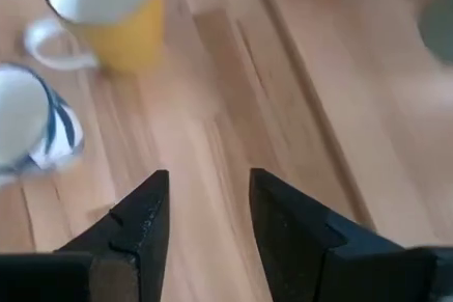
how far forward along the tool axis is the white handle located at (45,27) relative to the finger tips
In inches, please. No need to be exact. approx. 12 inches
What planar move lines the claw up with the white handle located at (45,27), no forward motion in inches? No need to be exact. left 7 inches / up 1 inch
